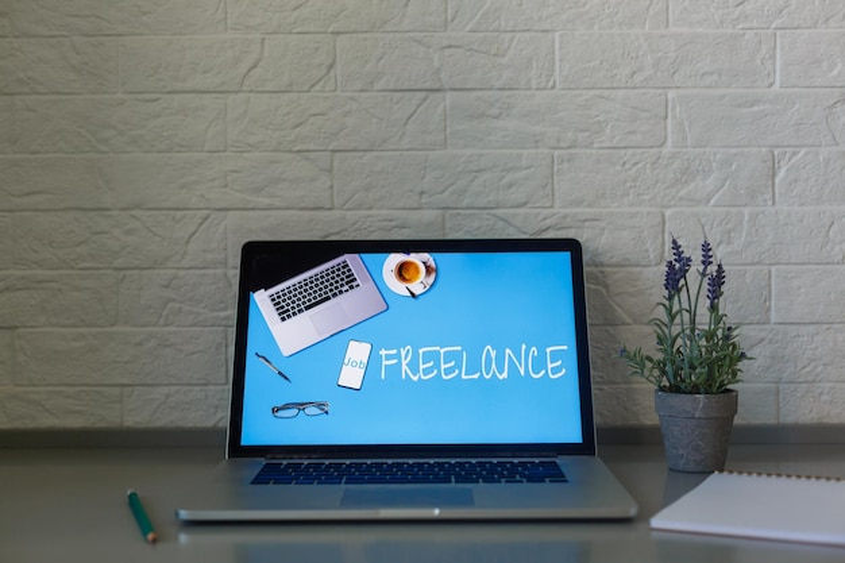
Tell me the width of the laptop at (412, 389) in the real world.

Roughly 0.35 meters.

Tell me the width of the gray flower pot at (695, 430) in the real world.

Roughly 0.07 meters.

Quick question, how long is the laptop keyboard at (412, 471)?

About 0.28 meters, I think.

What's the as-the-crow-flies distance from the laptop keyboard at (412, 471) to the gray flower pot at (695, 430)?

My estimate is 0.27 meters.

